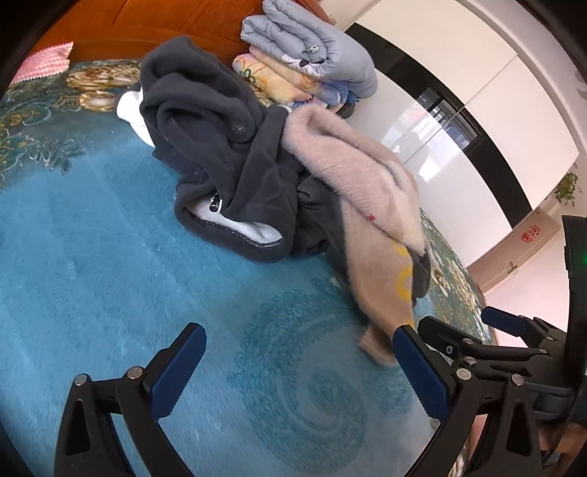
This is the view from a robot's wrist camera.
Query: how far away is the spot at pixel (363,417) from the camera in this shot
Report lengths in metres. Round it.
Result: 0.17 metres or so.
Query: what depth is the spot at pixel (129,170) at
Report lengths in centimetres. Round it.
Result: Somewhere near 17 centimetres.
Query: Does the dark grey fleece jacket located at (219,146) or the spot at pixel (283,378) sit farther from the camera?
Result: It would be the dark grey fleece jacket located at (219,146).
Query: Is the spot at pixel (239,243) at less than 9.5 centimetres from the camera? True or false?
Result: false
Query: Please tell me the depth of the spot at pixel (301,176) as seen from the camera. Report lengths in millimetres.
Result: The depth is 269 millimetres.
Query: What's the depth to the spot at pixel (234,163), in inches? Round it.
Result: The spot at pixel (234,163) sits about 8 inches away.
